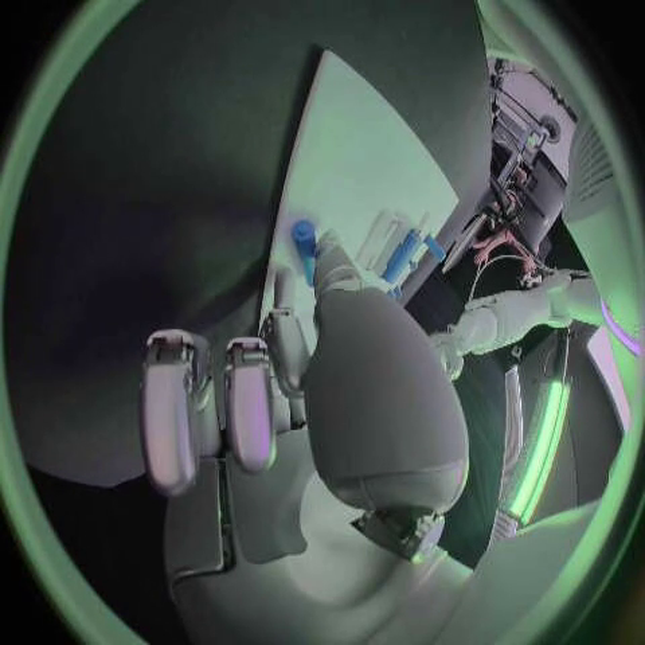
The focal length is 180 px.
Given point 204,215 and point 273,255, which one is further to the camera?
point 273,255

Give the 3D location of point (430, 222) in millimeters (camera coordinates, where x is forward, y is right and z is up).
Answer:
(261, 192, 135)

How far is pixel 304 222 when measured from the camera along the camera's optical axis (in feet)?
0.37

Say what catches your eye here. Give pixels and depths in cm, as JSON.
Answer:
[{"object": "board", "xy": [363, 161], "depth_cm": 10.5}]

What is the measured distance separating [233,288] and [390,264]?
178 millimetres

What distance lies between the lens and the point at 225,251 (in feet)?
0.31

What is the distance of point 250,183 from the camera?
77 mm

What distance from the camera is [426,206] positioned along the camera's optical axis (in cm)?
21.0

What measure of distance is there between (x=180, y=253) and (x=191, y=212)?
0.064 feet

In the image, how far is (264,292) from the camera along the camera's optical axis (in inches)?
5.55

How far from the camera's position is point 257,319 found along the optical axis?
0.530 feet

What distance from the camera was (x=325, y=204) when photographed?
11.5 cm

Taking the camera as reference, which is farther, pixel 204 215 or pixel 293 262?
pixel 293 262

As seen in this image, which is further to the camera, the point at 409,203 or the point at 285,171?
the point at 409,203

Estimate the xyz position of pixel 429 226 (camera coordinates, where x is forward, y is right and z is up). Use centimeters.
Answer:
(26.6, 19.3, 13.1)

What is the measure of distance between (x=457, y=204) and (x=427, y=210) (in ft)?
0.61

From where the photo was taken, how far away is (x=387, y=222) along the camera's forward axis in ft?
0.53

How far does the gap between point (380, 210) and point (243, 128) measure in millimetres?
137
